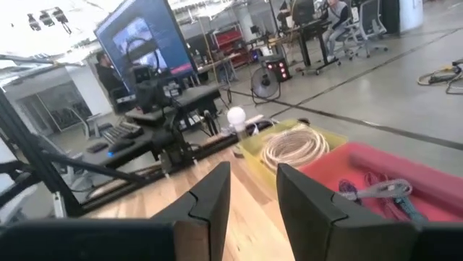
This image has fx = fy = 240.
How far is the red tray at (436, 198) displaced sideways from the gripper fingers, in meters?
right 0.306 m
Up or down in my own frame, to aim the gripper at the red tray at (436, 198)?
down
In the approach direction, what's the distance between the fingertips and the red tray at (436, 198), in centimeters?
around 21.2 cm
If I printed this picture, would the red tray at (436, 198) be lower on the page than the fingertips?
yes
